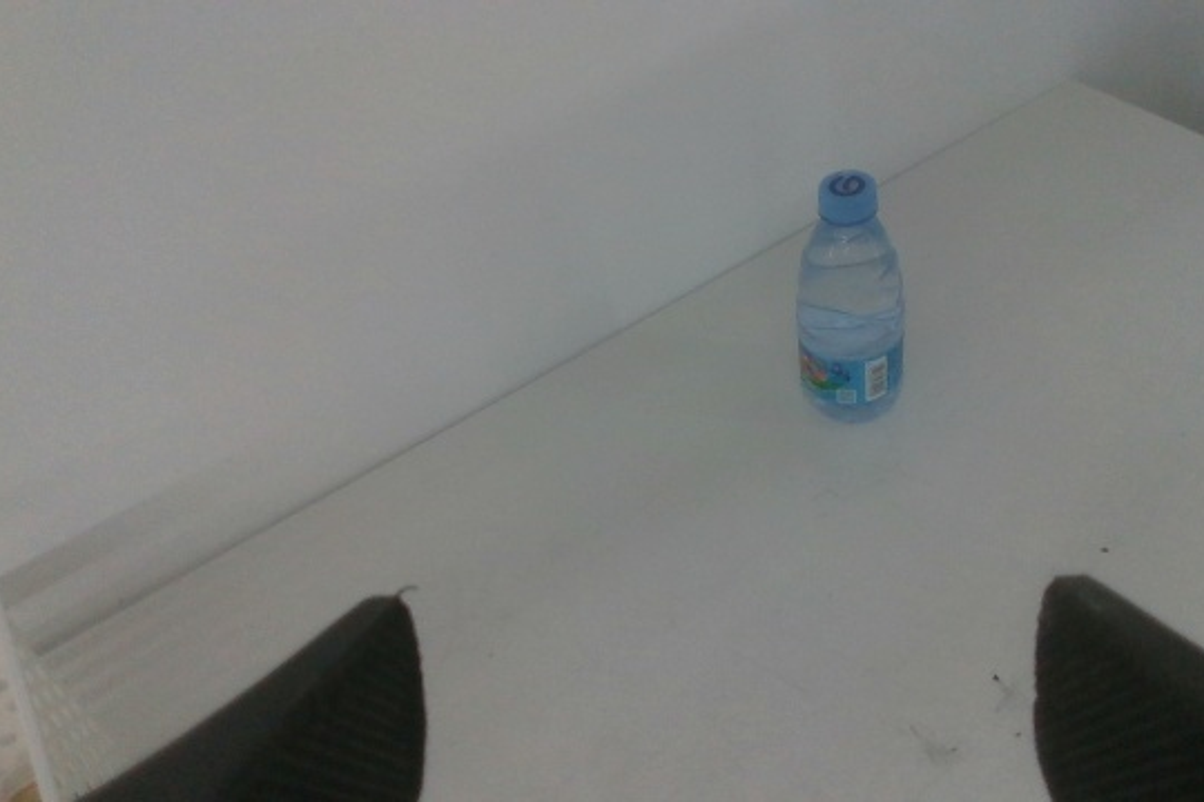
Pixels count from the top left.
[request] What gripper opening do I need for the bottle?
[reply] 2.5 inches
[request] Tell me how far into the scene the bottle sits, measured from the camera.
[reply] 22.3 inches from the camera.
